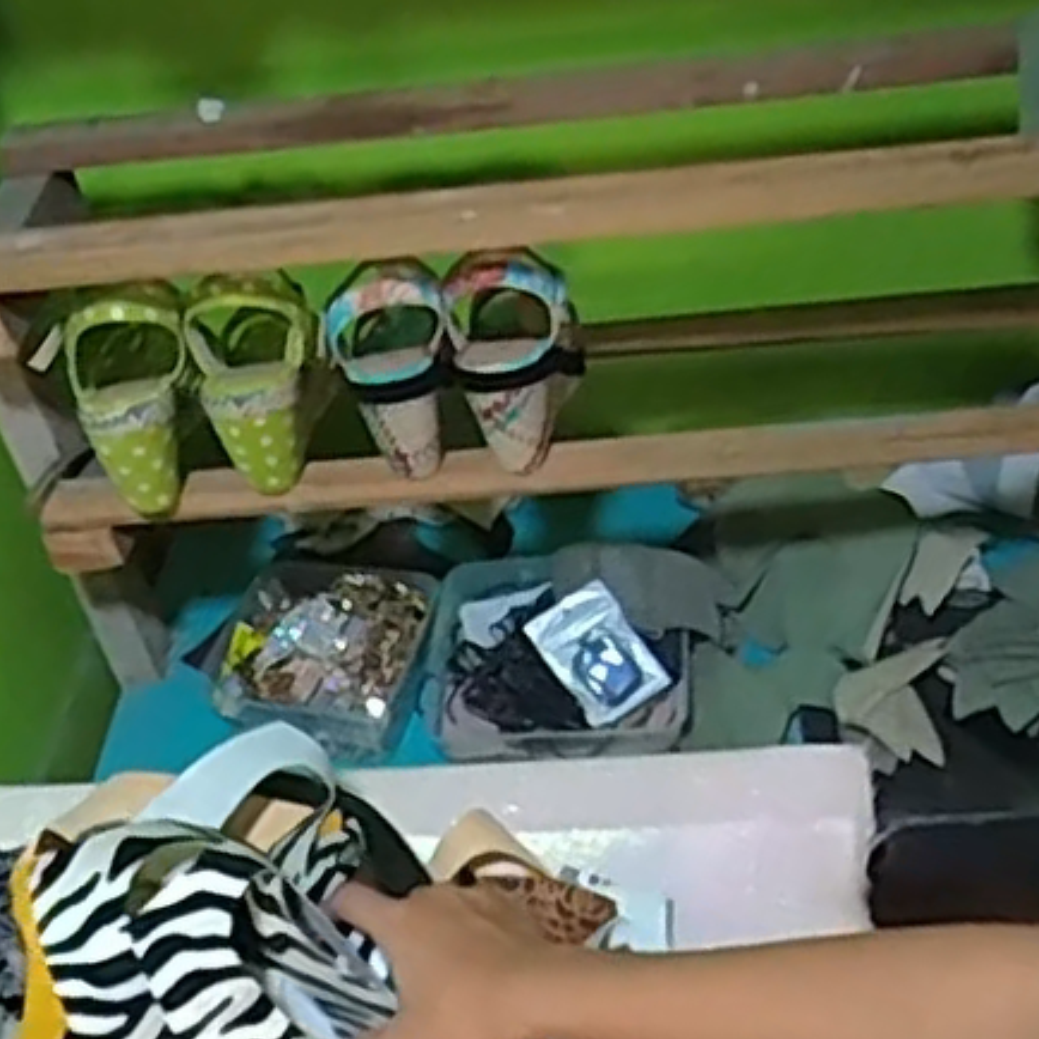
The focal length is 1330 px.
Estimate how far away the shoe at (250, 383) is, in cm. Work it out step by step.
Opposite edges: (256, 276), (266, 495)
Real size across the view ≈ 14.7 cm
Apparent size = √((266 − 256)² + (495 − 276)²) = 219 px
Depth = focal length × real size ÷ apparent size = 1330 × 14.7 ÷ 219 = 89.3 cm
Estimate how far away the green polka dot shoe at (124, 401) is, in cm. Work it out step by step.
Opposite edges: (114, 288), (152, 518)
Real size across the view ≈ 15.6 cm
Apparent size = √((152 − 114)² + (518 − 288)²) = 233 px
Depth = focal length × real size ÷ apparent size = 1330 × 15.6 ÷ 233 = 89.0 cm
